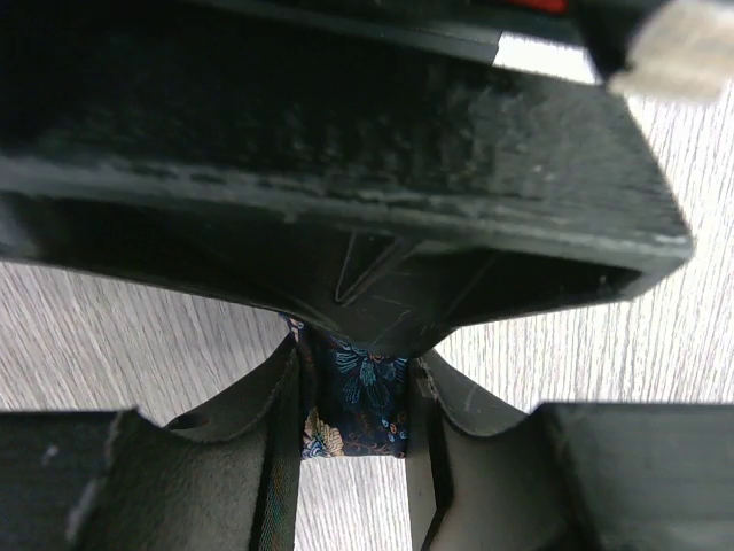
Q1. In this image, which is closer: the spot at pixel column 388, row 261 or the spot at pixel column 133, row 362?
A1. spot at pixel column 388, row 261

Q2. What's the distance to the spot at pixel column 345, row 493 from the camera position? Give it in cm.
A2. 18.8

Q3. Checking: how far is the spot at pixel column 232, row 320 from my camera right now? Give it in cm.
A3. 15.1

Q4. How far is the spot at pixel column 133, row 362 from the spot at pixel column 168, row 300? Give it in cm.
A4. 2.9

